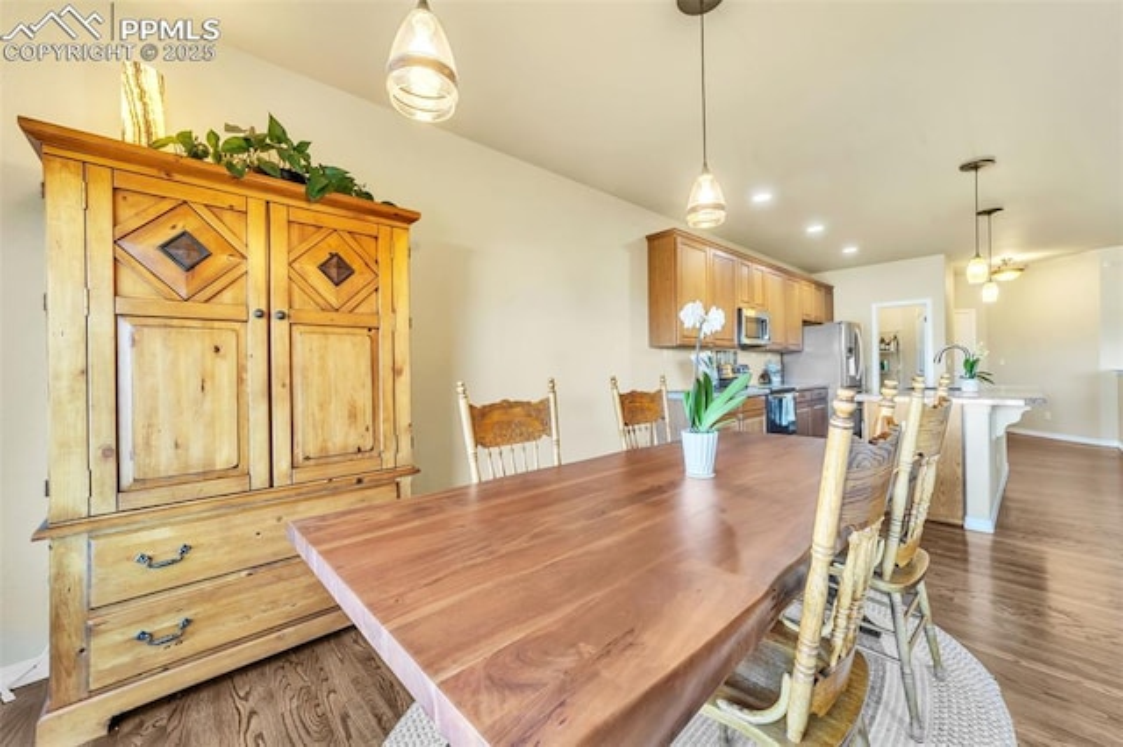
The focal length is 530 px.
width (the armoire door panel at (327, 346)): 0.41 metres
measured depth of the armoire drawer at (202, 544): 1.75 metres
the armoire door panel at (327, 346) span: 0.99 metres
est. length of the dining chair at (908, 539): 1.04 metres
